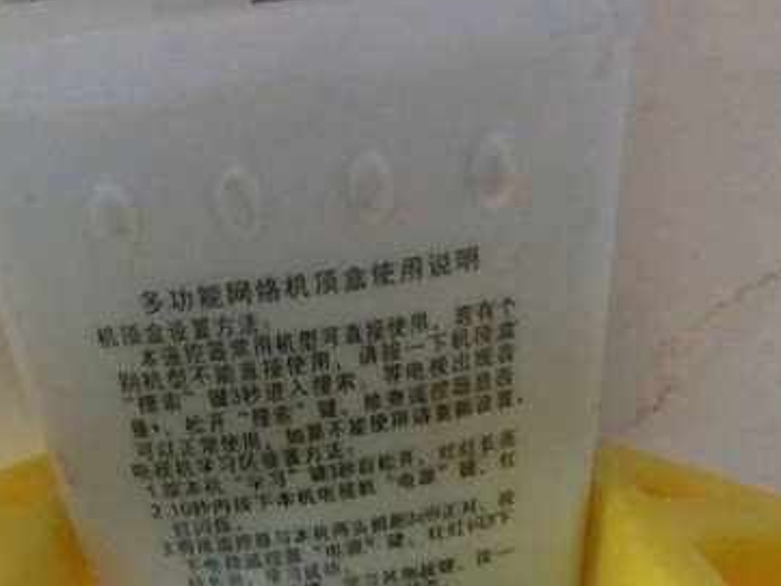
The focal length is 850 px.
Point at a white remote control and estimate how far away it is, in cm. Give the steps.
Position in the image: (303, 303)
Endpoints: (3, 318), (604, 318)
Span in pixels = 604 - 3 = 601 px
True span ≈ 4.6 cm
Distance = focal length × true span / span in pixels = 850 × 4.6 / 601 = 6.5 cm
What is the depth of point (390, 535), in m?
0.073
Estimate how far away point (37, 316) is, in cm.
6.2
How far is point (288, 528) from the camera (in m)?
0.072
